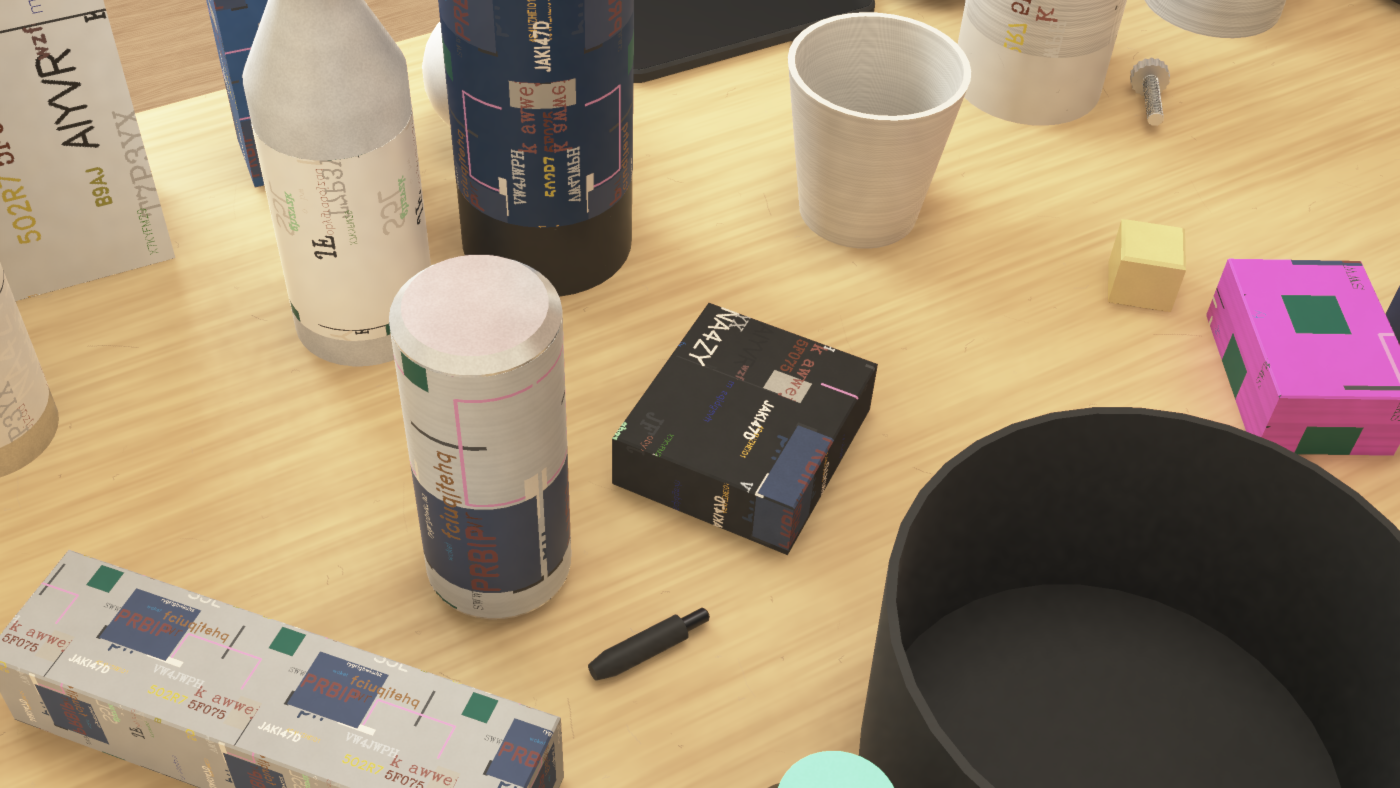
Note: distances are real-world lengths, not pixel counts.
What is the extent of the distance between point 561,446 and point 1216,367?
0.304m

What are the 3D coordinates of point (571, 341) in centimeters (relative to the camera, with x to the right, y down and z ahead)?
(-5.4, -2.2, 65.4)

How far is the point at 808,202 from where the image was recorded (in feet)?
2.287

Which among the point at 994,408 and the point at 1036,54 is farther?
the point at 1036,54

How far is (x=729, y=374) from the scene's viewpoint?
1.985ft

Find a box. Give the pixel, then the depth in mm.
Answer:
(1309,355), 616 mm

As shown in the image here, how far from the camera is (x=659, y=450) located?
0.577 m

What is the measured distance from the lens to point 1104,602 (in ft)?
1.862

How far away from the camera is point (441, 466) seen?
1.623 feet

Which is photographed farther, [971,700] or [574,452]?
[574,452]

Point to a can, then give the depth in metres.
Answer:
[486,431], 0.479 metres

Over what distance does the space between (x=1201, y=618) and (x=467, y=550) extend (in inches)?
10.43

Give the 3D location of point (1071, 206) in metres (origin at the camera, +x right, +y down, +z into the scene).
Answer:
(0.174, -0.088, 0.728)

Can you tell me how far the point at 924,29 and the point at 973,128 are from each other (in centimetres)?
9.6

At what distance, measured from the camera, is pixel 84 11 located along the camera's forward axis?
0.583m

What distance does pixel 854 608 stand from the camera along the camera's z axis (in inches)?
22.30

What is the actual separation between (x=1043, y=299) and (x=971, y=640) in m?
0.191

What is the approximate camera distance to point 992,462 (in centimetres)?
50.6
